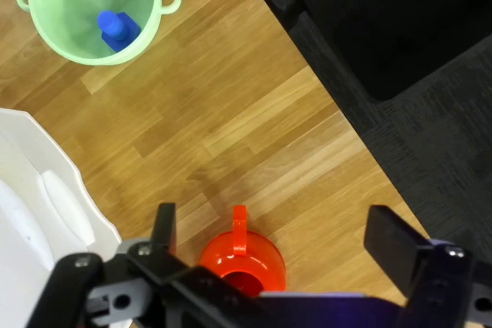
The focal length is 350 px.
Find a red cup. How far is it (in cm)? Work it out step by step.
Position in the image: (240, 255)
Endpoints: (220, 234), (285, 279)
Size in pixels = √((285 − 220)² + (279 − 234)²) = 79 px
Physical size ≈ 9.1 cm
Distance from the camera = focal length × physical size / size in pixels = 350 × 9.1 / 79 = 40.3 cm
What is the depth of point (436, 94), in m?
1.150
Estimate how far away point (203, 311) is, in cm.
8.3
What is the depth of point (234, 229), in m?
0.380
